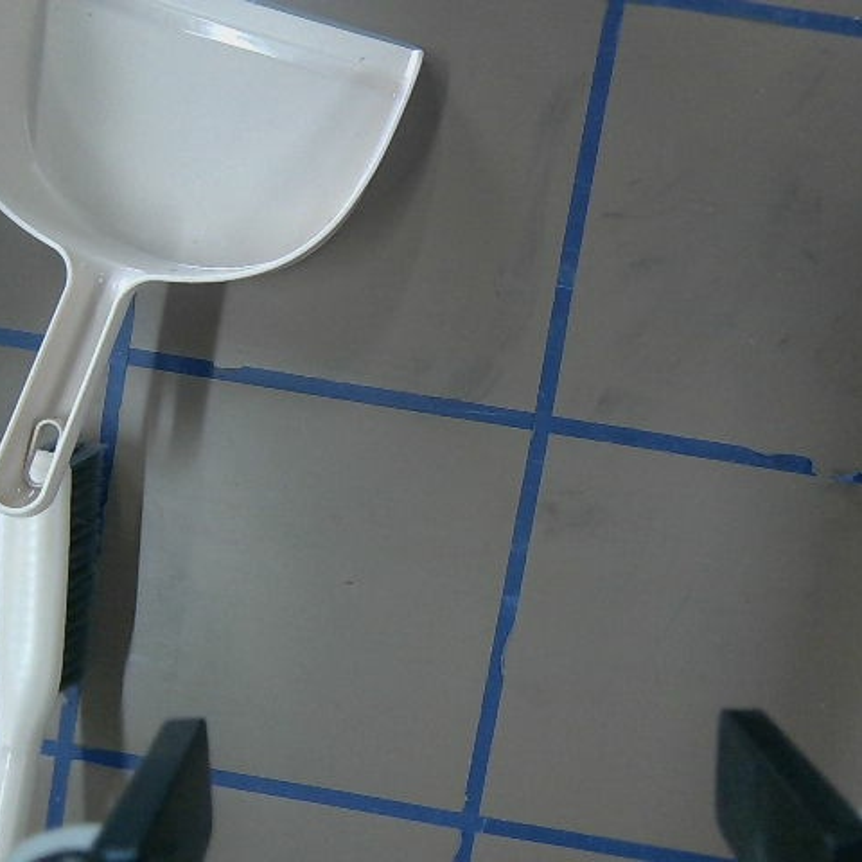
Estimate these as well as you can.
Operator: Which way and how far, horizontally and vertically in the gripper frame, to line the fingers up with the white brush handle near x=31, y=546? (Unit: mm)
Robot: 202 millimeters left, 27 millimeters down
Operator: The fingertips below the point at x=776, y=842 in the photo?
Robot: no
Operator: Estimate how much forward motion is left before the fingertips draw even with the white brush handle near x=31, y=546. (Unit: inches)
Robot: 11 inches
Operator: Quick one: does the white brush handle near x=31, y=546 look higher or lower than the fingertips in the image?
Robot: higher
